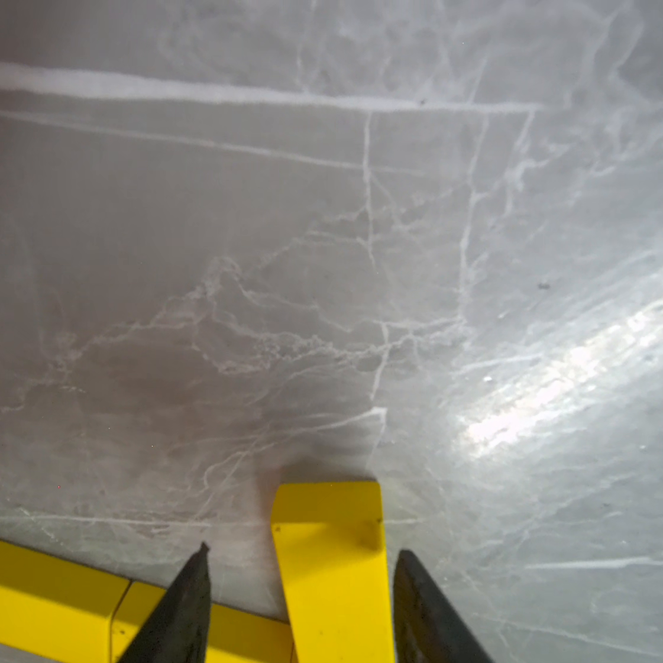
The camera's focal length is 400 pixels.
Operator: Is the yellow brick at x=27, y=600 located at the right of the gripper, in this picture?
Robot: No
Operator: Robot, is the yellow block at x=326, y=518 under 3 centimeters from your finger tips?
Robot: Yes
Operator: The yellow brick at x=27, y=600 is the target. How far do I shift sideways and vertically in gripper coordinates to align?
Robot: 9.1 centimeters to the left, then 4.0 centimeters down
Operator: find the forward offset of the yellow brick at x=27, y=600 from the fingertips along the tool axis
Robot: 1.9 centimeters
